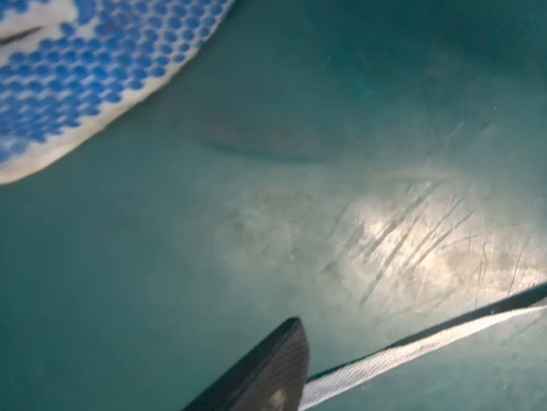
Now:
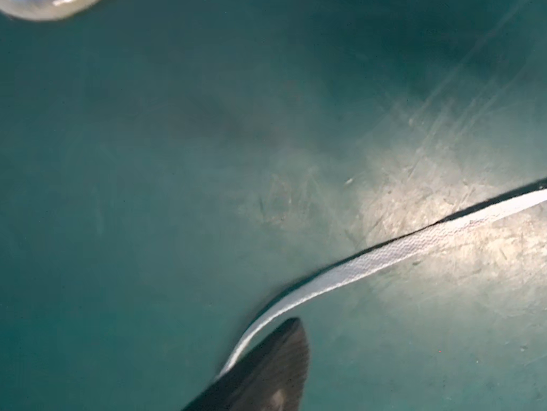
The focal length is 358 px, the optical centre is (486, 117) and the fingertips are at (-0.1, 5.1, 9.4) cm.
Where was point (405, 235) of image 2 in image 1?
[357, 358]
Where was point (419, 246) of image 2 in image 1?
[368, 372]
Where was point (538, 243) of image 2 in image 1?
[491, 359]
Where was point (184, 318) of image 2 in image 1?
out of view
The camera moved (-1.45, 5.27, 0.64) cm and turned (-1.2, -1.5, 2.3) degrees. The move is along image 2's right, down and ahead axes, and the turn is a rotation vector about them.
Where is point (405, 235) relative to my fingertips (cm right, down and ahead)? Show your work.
In image 1: (357, 358)
Lens distortion: small
Without the rotation = (357, 358) rotated by (1.2, 1.5, -2.3) degrees = (379, 350)
Parallax in y = 350 - 235 = 115 px
Pixels from centre = 350 - 117 = 233 px
Depth = (focal length × move down - pixels from centre × move ahead) / parallax = (358 × 5.27 - 233 × 0.64) / 115 = (1886.66 - 149.12) / 115 = 1737.54 / 115 = 15.1 cm
Right of the camera ≈ -3.4 cm
Down from the camera ≈ 4.6 cm
From the fingertips = (right, down, depth) - fingertips = (-3.4, 4.6, 15.1) - (-0.1, 5.1, 9.4) = (-3.3, -0.5, 5.7) cm
If I closed now, would that point be between the fingertips? no
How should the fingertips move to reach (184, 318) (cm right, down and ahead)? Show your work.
In image 1: out of view, so can't triangulate
Depth ≈ 15.0 cm
Right of the camera ≈ -12.7 cm
Down from the camera ≈ 7.8 cm
From the fingertips = (right, down, depth) - fingertips = (-12.7, 7.8, 15.0) - (-0.1, 5.1, 9.4) = (-12.6, 2.7, 5.6) cm
If I closed now, would that point be between the fingertips? no
